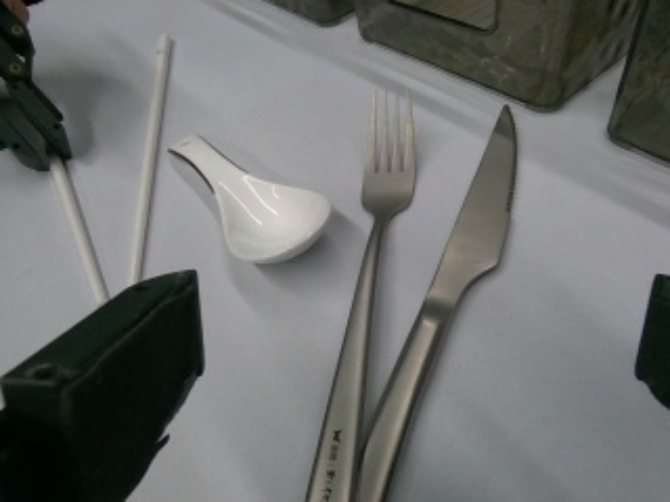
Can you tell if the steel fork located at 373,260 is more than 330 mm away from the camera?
no
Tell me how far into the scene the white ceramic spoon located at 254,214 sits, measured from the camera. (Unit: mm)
From the lens, the white ceramic spoon located at 254,214 is about 198 mm away.
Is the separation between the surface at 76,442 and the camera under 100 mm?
yes
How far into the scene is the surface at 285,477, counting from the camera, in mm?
The distance from the camera to the surface at 285,477 is 138 mm.
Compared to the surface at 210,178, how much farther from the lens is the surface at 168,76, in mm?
With the surface at 210,178 set to zero depth, the surface at 168,76 sits at 105 mm.
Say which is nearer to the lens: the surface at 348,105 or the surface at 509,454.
Between the surface at 348,105 and the surface at 509,454, the one closer to the camera is the surface at 509,454.
